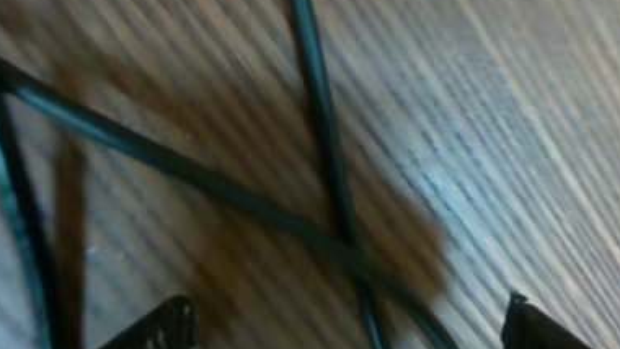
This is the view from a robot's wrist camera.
Question: Quick one: the spot at x=53, y=129 or the spot at x=506, y=289, which is farther out from the camera? Return JSON.
Answer: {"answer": "spot at x=506, y=289"}

Question: What's the z-distance of the spot at x=194, y=245 from the camera? Give it in mm. Return JSON.
Answer: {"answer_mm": 104}

Question: does the camera sit more than 200 millimeters from the spot at x=305, y=203
Return JSON.
Answer: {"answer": false}

